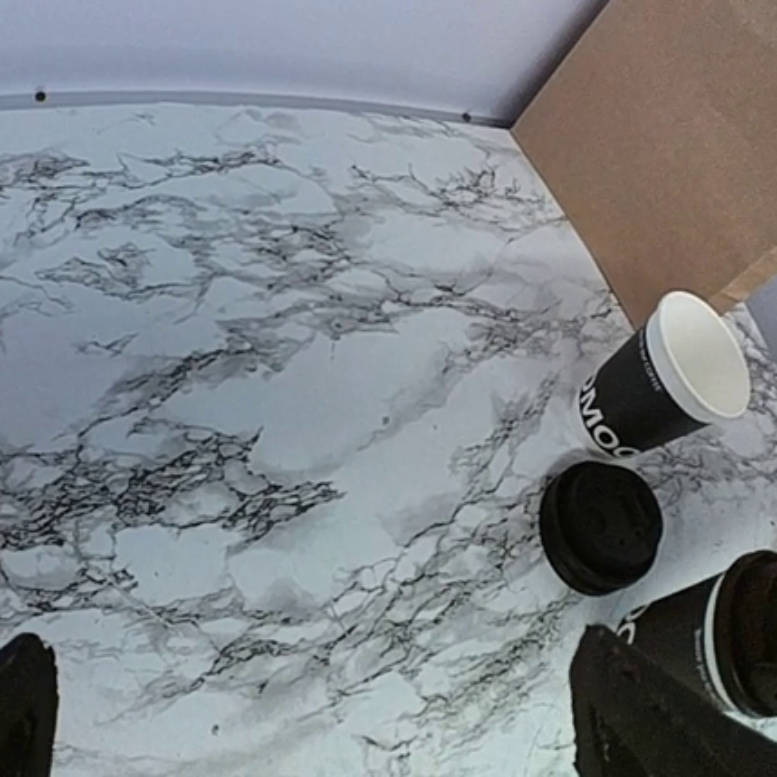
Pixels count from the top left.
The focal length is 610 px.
1. On the image's horizontal axis, does the black lid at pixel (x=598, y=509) fall left or right of the black cup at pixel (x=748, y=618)?
Left.
2. Is the black cup supposed to come closer to the camera or go farther from the camera to get to the black lid?
Farther.
